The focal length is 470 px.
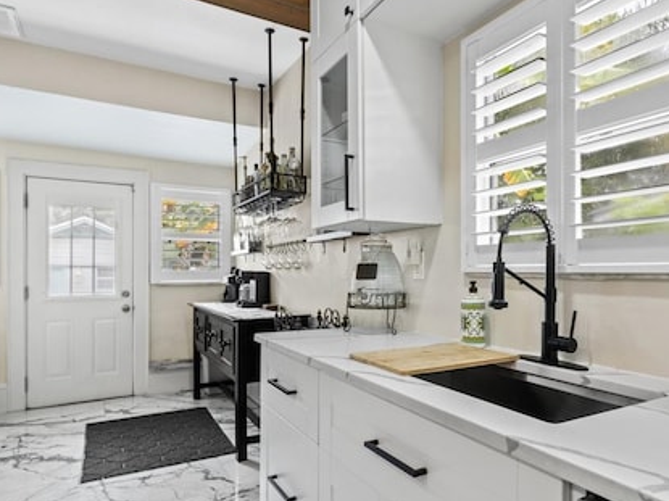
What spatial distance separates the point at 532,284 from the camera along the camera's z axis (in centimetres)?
152

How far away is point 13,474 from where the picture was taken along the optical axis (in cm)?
286

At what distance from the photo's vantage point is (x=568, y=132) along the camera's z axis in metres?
1.41

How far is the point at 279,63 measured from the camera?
3.67m

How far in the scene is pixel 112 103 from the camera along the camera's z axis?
3599 mm

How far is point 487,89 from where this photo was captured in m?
1.74

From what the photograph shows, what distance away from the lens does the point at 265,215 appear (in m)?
3.93

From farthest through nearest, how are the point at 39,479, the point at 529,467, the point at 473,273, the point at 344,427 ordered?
the point at 39,479 → the point at 473,273 → the point at 344,427 → the point at 529,467

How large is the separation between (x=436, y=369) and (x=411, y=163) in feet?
3.12

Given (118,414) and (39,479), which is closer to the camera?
(39,479)

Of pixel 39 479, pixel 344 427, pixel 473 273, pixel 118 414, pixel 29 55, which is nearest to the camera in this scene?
pixel 344 427

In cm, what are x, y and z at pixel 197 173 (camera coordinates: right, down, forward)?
(-137, -77, 508)

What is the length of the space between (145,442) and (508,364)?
282 cm

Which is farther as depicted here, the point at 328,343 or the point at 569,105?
the point at 328,343

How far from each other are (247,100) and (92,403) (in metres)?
3.06

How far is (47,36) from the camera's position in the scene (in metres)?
3.36

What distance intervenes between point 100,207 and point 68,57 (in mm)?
1545

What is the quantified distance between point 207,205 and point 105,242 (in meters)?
1.01

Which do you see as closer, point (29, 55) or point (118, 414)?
point (29, 55)

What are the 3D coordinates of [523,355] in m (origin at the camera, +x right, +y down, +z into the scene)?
(0.63, 0.35, 1.49)

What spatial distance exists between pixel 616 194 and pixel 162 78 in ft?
11.3

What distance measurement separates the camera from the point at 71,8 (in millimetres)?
3045

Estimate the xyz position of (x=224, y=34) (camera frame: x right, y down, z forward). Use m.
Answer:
(-0.69, -1.40, 3.29)
